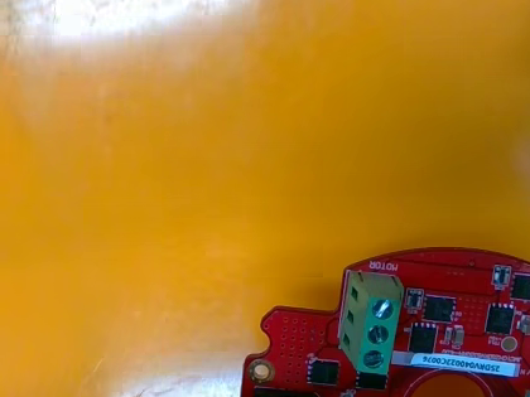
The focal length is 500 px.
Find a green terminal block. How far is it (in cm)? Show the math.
Pixel: (371, 310)
Edge pixels: (361, 372), (377, 274)
Apparent size = sqrt((377 - 361)^2 + (372 - 274)^2) = 99 px
Real size ≈ 2.1 cm
Depth = focal length * real size / apparent size = 500 * 2.1 / 99 = 10.6 cm
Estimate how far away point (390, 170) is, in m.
0.120
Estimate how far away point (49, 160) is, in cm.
12.1
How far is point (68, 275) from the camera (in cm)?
12.9
